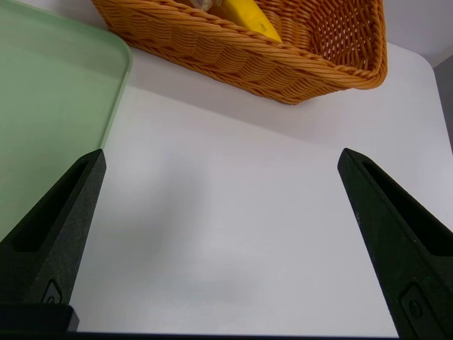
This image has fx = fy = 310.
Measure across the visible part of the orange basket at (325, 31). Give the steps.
Real size ≈ 22.4 cm
Opposite edges: (148, 51), (386, 51)
Size in the image = 386 - 148 = 238 px
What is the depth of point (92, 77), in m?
0.288
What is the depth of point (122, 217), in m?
0.247
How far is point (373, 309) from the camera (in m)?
0.270
